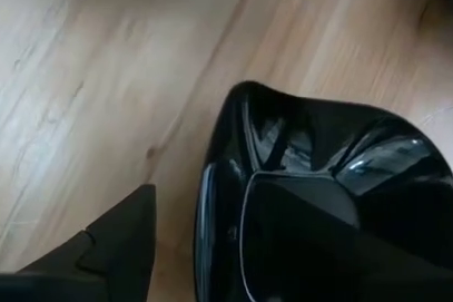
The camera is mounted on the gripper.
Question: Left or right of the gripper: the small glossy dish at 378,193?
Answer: right

